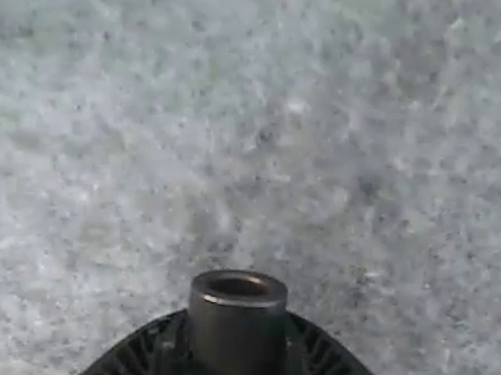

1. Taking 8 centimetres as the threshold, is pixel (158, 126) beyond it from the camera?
Yes.
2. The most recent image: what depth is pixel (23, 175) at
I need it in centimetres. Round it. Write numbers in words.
Thirteen centimetres.
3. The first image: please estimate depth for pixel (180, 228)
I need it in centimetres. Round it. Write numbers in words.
Thirteen centimetres.
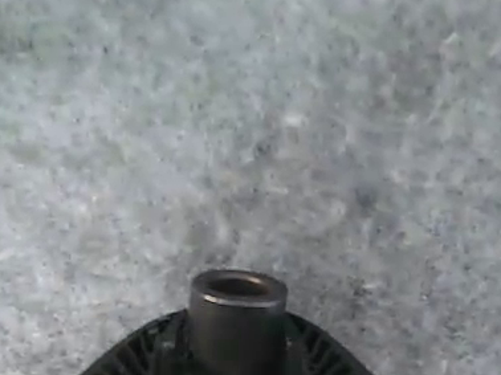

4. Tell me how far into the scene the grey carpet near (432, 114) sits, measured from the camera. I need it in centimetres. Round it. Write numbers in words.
Thirteen centimetres.
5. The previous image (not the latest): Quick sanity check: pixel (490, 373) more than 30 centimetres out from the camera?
No.
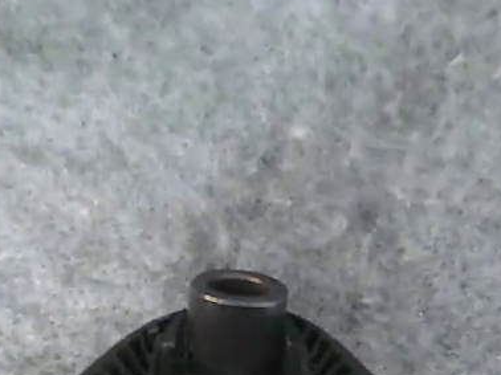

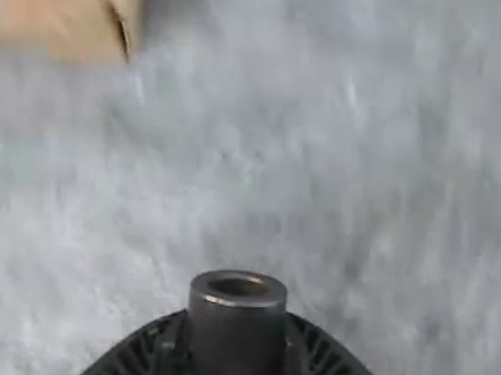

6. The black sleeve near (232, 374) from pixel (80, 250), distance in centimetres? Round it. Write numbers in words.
Five centimetres.
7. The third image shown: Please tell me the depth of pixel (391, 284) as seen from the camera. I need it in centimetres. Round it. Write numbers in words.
Thirteen centimetres.
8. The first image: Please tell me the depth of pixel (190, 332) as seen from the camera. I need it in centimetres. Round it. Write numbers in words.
Eleven centimetres.
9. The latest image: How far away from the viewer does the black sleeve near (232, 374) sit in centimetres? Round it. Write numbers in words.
Eleven centimetres.
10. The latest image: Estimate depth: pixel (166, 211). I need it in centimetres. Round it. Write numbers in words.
Fourteen centimetres.
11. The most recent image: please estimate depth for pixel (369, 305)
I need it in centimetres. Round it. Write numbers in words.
Fourteen centimetres.
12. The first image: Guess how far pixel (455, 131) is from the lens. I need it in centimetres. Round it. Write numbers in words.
Thirteen centimetres.
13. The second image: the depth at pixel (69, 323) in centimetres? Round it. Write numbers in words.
Thirteen centimetres.
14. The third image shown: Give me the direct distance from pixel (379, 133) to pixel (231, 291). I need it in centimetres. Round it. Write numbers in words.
Five centimetres.
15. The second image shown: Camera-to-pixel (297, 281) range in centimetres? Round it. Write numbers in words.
Thirteen centimetres.
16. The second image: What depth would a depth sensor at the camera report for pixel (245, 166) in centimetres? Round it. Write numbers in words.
Thirteen centimetres.
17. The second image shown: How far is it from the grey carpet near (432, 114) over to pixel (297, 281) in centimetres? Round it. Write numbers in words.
Five centimetres.
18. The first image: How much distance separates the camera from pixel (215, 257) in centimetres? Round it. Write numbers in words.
Thirteen centimetres.
